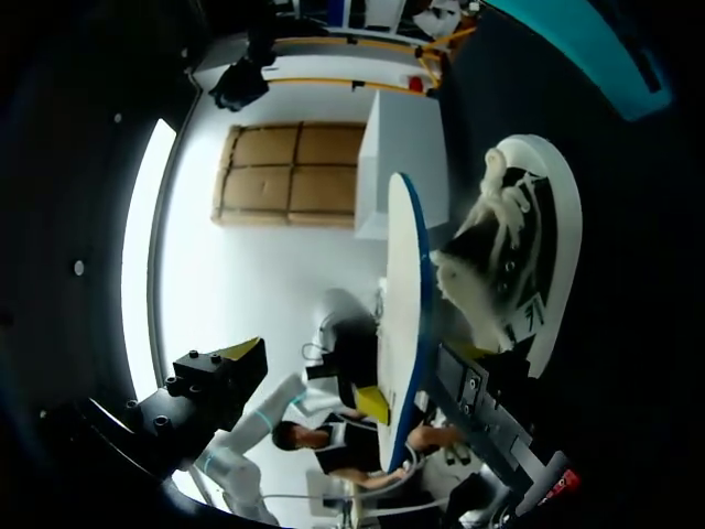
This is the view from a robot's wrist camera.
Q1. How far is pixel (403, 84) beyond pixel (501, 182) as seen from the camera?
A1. 1.56 m

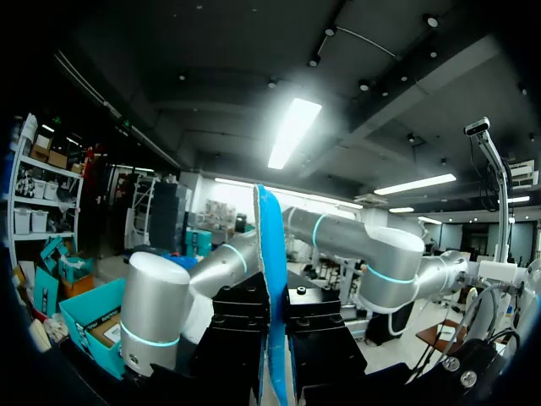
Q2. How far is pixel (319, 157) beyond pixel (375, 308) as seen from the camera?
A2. 3.02 m

